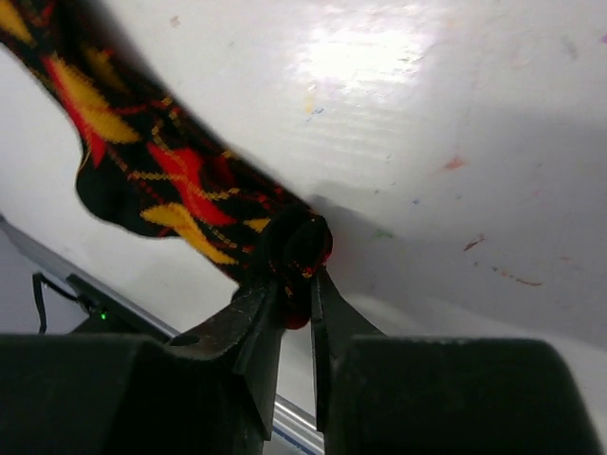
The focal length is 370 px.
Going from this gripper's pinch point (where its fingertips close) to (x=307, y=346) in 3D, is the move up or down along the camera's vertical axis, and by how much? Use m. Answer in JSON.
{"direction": "down", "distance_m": 0.054}

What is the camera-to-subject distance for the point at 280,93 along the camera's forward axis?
0.120 m

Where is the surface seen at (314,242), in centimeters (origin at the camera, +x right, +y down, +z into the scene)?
(0.1, 0.6, 14.2)

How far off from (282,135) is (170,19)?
0.055 metres

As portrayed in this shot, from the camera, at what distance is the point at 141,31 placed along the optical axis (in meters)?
0.138

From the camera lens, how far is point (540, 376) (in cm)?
3.2

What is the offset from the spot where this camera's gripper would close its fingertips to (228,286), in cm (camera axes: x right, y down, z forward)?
(-4.7, 2.0, 8.5)

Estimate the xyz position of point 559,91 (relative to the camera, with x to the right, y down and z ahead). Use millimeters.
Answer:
(52, -28, 78)

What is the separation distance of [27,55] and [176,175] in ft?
0.283

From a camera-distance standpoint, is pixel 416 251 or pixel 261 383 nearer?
pixel 261 383

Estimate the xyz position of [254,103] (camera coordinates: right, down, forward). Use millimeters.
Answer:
(-20, -42, 129)

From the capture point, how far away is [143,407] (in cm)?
3.5

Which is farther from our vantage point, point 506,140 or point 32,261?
point 32,261

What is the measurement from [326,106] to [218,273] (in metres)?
0.148

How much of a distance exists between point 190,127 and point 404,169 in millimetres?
90

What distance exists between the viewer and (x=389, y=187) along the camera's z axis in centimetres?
11.8

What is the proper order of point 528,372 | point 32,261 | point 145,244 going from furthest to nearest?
point 32,261 > point 145,244 > point 528,372

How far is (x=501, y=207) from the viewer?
10.1 centimetres

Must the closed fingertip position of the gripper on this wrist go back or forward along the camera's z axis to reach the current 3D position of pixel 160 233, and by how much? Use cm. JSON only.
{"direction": "forward", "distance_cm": 5.7}

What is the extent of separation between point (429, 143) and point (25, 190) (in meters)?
0.421

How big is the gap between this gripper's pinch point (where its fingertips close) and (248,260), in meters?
0.033

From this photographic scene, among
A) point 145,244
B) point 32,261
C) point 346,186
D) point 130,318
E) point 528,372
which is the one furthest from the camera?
point 32,261

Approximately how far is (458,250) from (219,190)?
0.307ft

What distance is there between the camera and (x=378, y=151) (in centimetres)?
11.2

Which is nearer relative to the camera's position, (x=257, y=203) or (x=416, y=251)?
(x=416, y=251)

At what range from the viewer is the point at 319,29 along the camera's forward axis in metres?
0.099

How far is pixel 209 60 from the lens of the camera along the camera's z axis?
12.8cm
